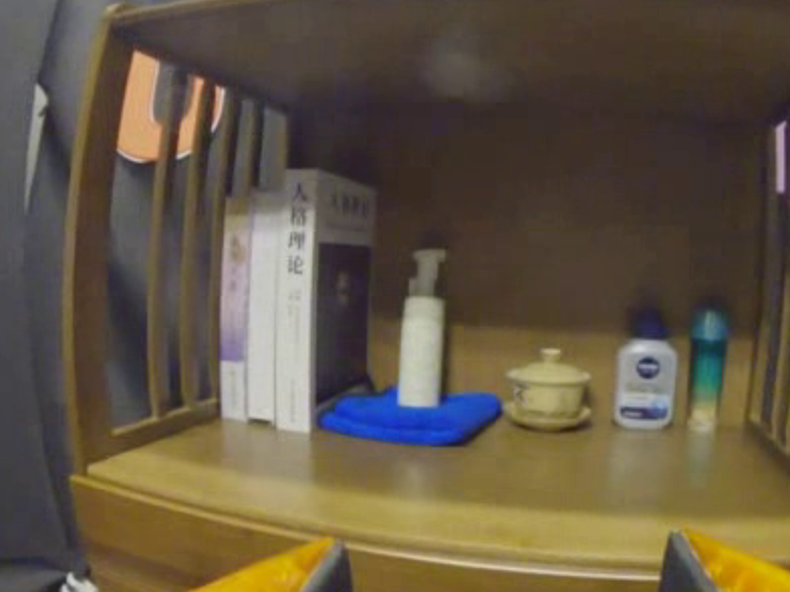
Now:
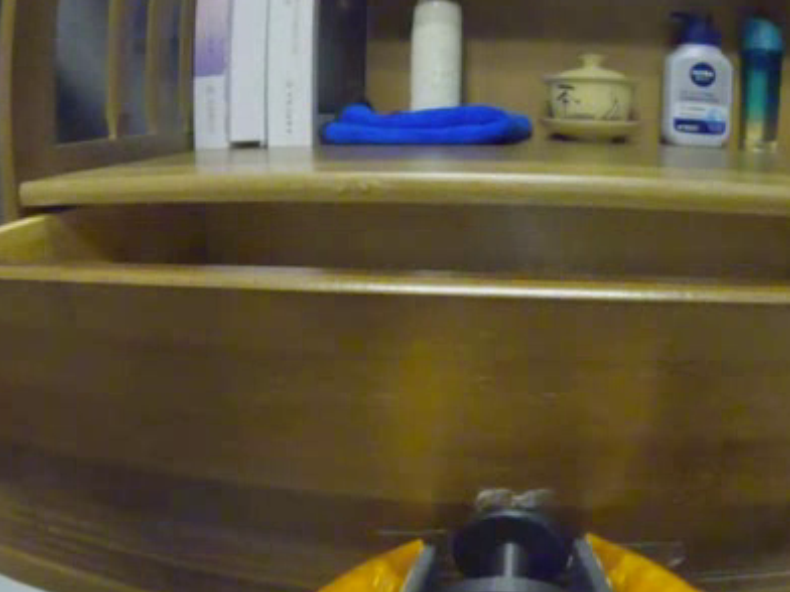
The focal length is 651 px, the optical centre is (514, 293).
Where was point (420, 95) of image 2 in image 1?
[405, 385]
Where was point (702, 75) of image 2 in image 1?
[647, 368]
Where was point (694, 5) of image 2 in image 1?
[649, 295]
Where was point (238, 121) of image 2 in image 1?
[254, 404]
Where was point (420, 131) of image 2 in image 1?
[394, 431]
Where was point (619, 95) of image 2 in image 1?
[568, 394]
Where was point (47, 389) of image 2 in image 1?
out of view
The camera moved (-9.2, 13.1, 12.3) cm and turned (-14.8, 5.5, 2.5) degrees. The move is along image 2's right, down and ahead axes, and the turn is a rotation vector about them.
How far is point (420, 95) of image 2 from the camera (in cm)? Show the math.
Match in image 1: (405, 385)
Lens distortion: too large to triangulate
Depth by eye ≈ 52.6 cm
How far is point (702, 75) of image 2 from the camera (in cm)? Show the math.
Match in image 1: (647, 368)
Lens distortion: too large to triangulate
Depth by eye ≈ 52.1 cm
